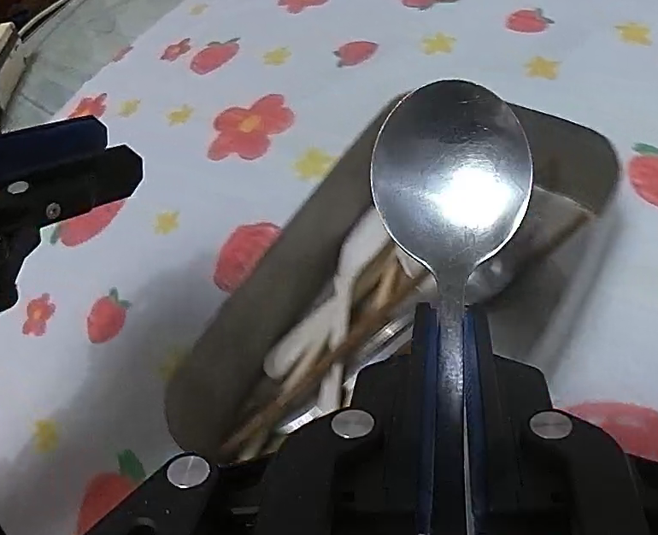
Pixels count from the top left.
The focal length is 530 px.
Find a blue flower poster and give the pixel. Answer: No blue flower poster in view, so I can't say.
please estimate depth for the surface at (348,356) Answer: ~0.230 meters
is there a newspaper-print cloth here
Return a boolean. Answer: false
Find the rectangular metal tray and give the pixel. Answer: (581,291)
